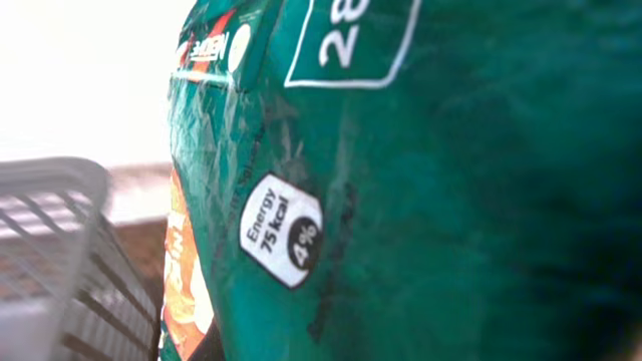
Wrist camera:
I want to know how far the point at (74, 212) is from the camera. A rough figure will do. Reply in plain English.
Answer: Maybe 35 cm.
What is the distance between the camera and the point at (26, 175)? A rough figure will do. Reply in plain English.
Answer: I'd say 32 cm.
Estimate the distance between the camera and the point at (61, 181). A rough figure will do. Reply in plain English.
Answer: Estimated at 33 cm.
